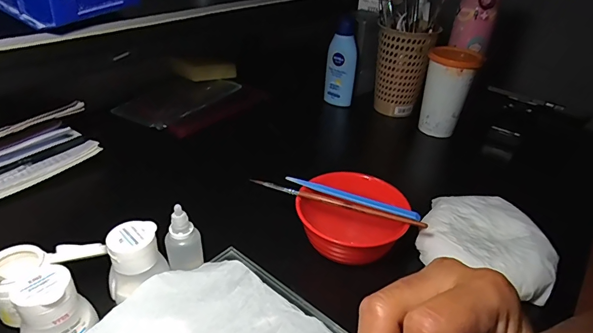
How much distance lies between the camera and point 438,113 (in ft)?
1.978

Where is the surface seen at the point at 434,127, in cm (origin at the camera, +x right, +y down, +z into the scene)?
(21.7, -6.2, 61.6)

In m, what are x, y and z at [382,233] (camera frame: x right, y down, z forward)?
(0.081, 0.062, 0.368)

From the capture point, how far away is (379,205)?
381 millimetres

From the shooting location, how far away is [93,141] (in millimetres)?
516

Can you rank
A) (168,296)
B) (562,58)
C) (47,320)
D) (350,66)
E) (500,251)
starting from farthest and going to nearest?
(562,58), (350,66), (500,251), (168,296), (47,320)

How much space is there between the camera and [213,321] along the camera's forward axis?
0.315m

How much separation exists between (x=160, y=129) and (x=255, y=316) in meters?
0.355

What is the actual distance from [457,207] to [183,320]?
0.938 ft

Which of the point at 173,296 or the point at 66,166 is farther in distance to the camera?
the point at 66,166

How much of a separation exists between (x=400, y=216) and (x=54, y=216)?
38.1 centimetres

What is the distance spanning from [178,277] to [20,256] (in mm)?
122

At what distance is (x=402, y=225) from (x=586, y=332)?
154 mm

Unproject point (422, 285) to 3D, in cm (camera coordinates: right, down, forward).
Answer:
(6.0, 5.7, 18.7)

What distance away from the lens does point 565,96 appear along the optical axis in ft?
3.345

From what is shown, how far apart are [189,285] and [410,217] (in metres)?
0.206

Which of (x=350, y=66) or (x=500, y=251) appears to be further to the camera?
(x=350, y=66)

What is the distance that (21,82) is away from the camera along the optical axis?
1.713 ft

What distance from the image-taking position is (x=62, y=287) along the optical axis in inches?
10.93

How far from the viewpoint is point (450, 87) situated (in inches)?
22.76

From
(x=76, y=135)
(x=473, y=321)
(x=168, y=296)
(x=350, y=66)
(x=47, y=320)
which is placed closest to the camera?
(x=473, y=321)

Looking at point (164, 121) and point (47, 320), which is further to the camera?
point (164, 121)

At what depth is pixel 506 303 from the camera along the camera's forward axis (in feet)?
0.561
